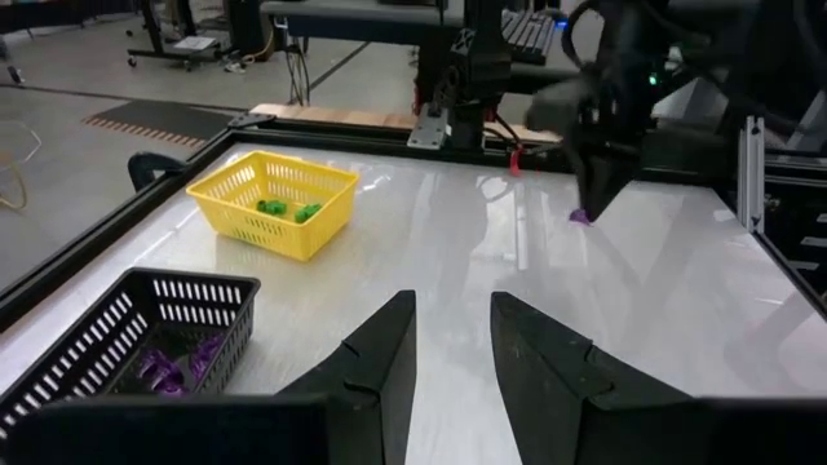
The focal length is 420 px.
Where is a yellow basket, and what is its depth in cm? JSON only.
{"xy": [265, 176], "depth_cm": 51.7}
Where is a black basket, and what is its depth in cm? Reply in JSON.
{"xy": [164, 309], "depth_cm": 34.8}
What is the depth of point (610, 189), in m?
0.378
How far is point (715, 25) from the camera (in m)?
0.283
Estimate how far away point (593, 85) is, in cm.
33.5
